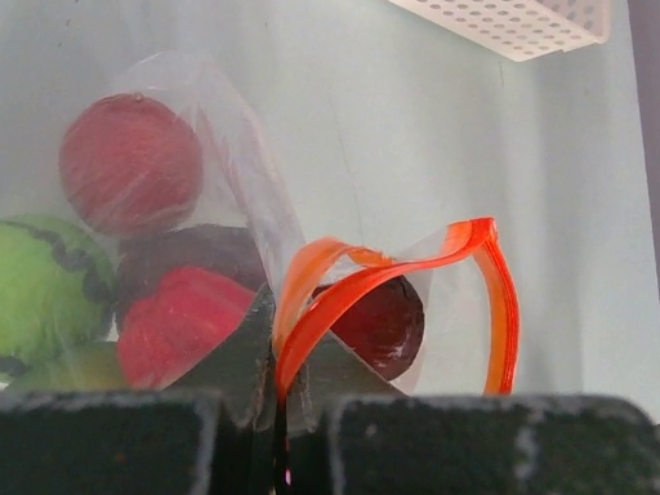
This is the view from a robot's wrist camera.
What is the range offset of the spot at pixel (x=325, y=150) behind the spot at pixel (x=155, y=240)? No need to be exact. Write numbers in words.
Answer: Ten centimetres.
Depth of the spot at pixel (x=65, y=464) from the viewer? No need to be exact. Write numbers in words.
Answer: Three centimetres.
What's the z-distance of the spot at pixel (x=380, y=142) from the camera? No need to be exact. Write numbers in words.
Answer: Forty-five centimetres.
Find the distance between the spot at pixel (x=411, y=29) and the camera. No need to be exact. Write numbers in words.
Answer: Forty-seven centimetres.
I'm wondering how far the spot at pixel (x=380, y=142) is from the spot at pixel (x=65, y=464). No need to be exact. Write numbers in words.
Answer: Forty-three centimetres.
